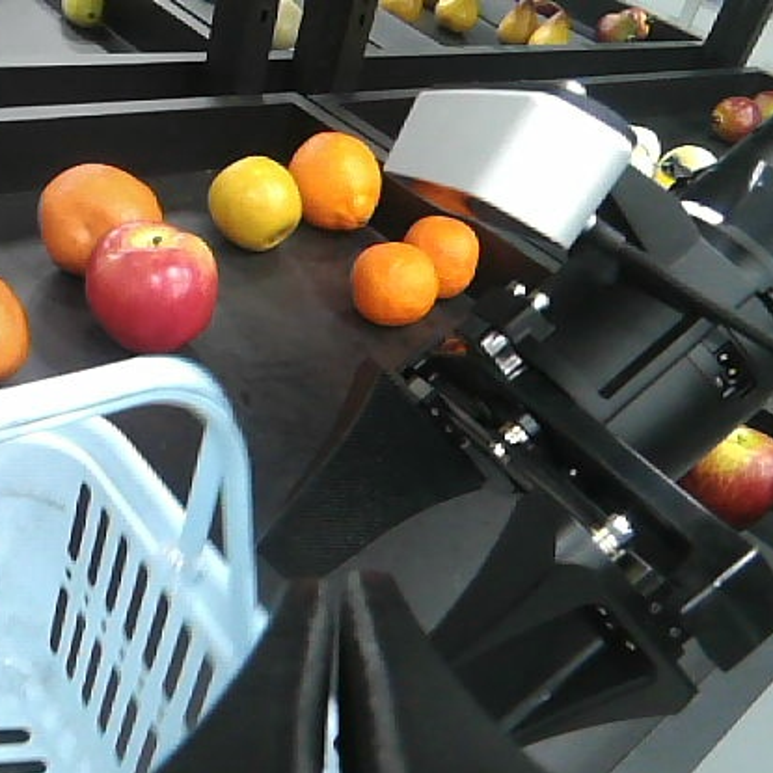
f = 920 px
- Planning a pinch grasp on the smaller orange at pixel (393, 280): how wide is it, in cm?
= 7.0
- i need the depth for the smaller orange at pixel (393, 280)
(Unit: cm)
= 75.4
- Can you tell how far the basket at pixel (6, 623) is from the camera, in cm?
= 43.7
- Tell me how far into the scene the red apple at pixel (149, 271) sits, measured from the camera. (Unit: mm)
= 628
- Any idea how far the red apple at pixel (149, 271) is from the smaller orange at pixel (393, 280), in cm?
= 21.5
